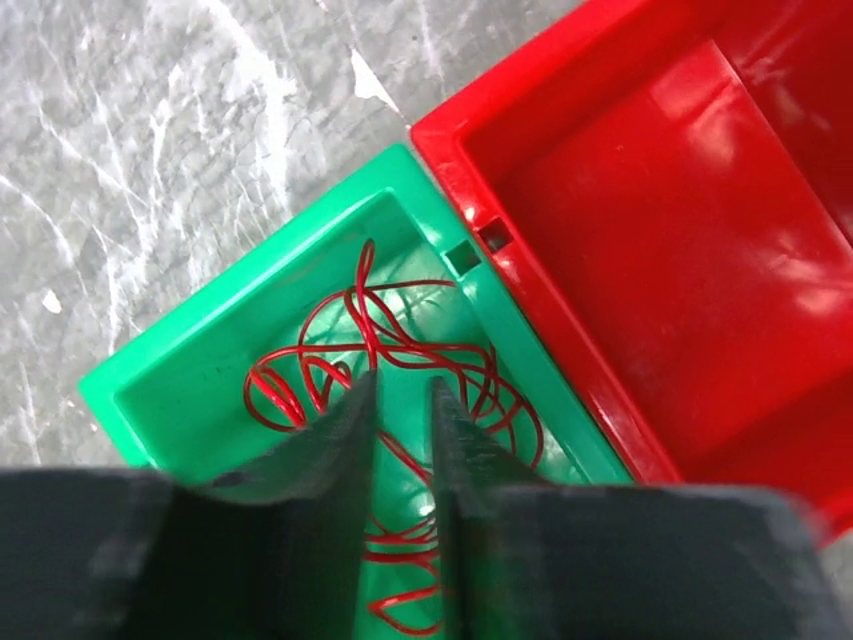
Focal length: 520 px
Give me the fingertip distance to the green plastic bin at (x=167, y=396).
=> 77 mm
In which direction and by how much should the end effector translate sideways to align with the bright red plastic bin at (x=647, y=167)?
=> 87 mm right
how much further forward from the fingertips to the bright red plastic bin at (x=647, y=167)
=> 87 mm
